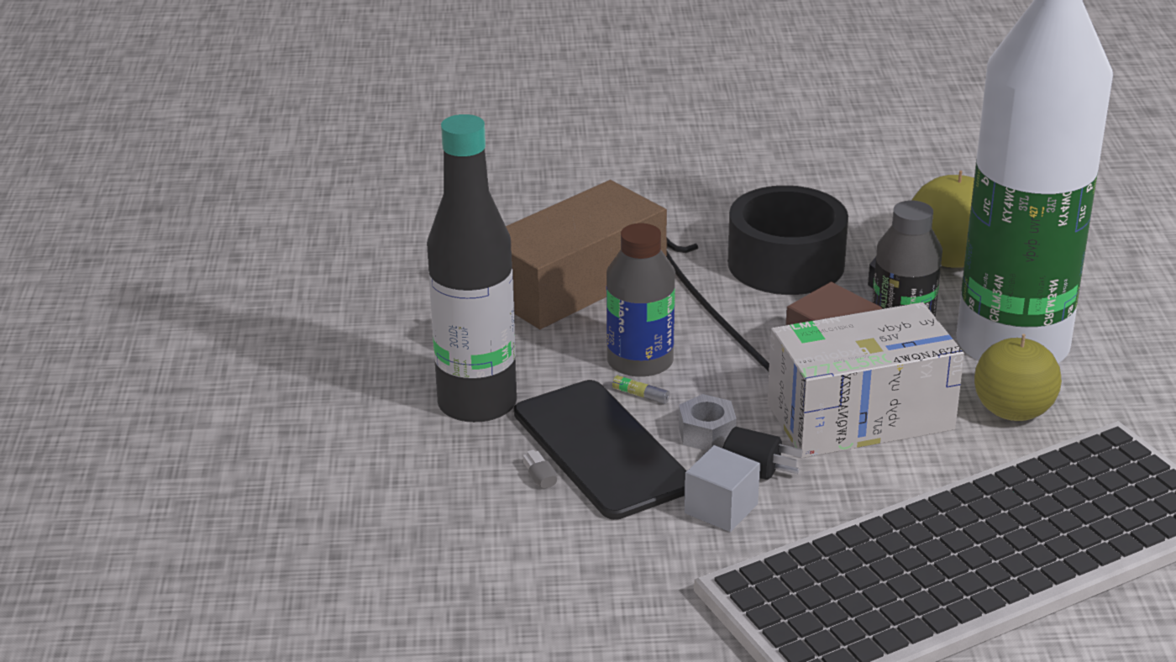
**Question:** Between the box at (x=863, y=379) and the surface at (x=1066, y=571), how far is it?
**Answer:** about 0.20m

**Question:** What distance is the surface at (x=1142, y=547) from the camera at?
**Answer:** about 1.25m

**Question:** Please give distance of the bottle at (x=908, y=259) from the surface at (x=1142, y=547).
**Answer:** about 0.30m

